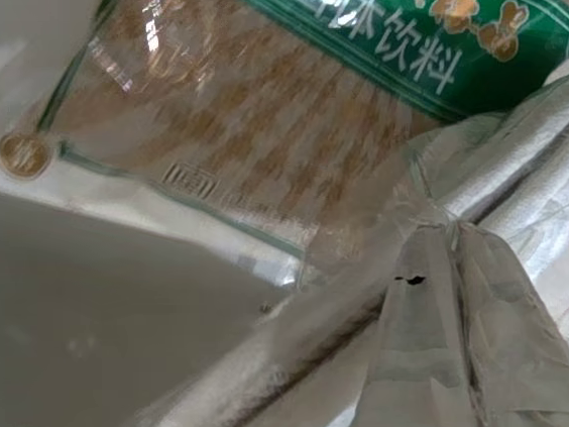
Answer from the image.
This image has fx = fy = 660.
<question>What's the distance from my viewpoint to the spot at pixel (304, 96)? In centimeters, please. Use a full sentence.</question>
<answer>Seen from the camera, the spot at pixel (304, 96) lies at a depth of 29.8 centimeters.</answer>
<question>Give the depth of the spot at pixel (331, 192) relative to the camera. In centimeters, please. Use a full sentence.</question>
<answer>In camera coordinates, the spot at pixel (331, 192) has a depth of 32.5 centimeters.</answer>
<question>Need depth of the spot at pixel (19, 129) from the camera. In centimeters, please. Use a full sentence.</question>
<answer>The estimated depth of the spot at pixel (19, 129) from the camera is 31.9 centimeters.</answer>
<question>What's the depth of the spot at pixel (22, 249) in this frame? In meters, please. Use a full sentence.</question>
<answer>The distance between the lens and the spot at pixel (22, 249) is 0.338 meters.</answer>
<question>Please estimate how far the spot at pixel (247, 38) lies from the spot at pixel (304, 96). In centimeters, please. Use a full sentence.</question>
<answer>The spot at pixel (304, 96) lies at a distance from the spot at pixel (247, 38) of about 3.4 centimeters.</answer>
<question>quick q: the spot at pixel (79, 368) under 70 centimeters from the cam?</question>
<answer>Yep</answer>
